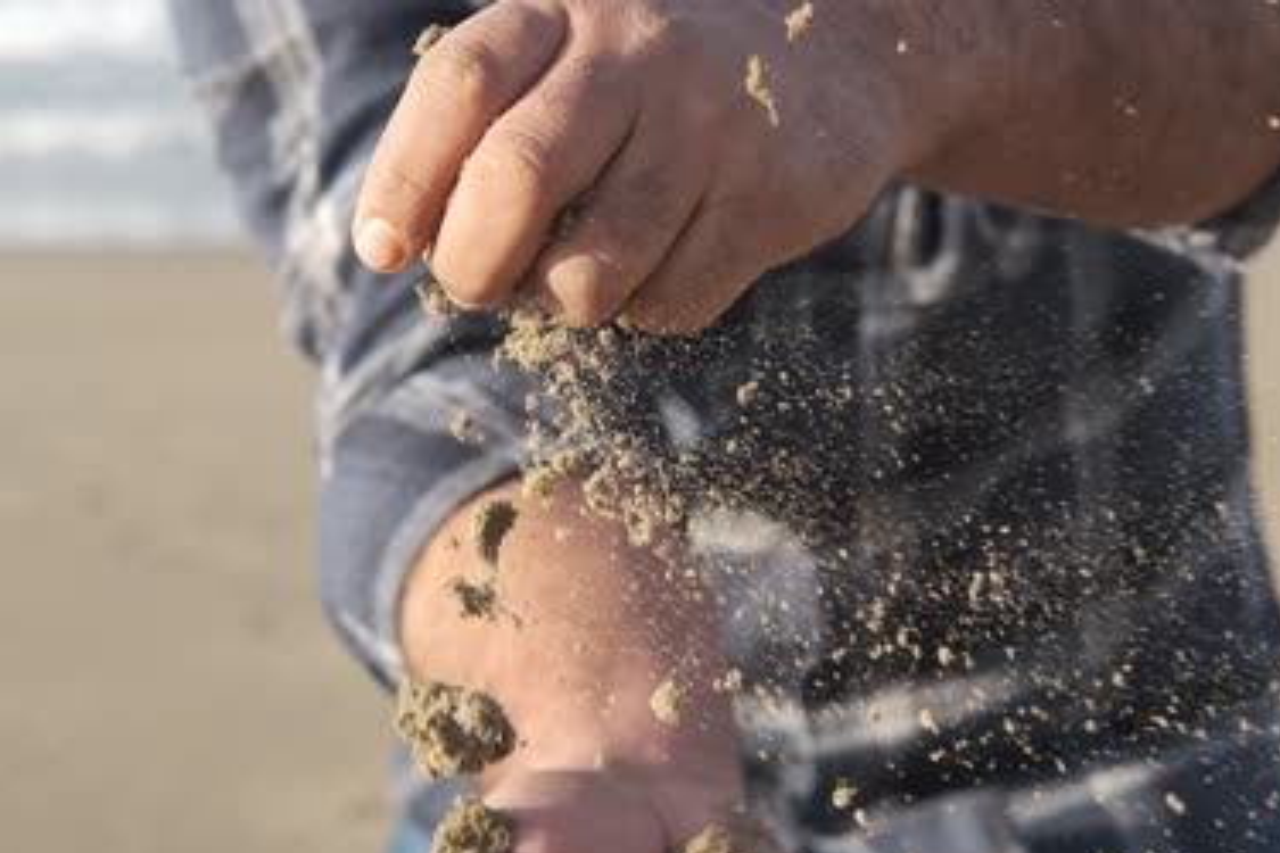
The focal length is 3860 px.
<question>Estimate the true distance between the spot at pixel x=1141, y=377 and the clump of wet sand at x=452, y=728.
A) 115mm B) 529mm C) 54mm D) 247mm</question>
<answer>D</answer>
<question>Of the spot at pixel x=568, y=636 and the spot at pixel x=616, y=138, which one is farther from the camera?
A) the spot at pixel x=616, y=138 B) the spot at pixel x=568, y=636</question>
<answer>B</answer>
<question>The spot at pixel x=1264, y=540 is how far from the spot at pixel x=568, y=636?
A) 126mm B) 56mm C) 189mm D) 84mm</question>
<answer>C</answer>
<question>Tell me how far into the scene the clump of wet sand at x=452, y=728 sits, measured from the camera.
A) 438mm B) 949mm</question>
<answer>B</answer>
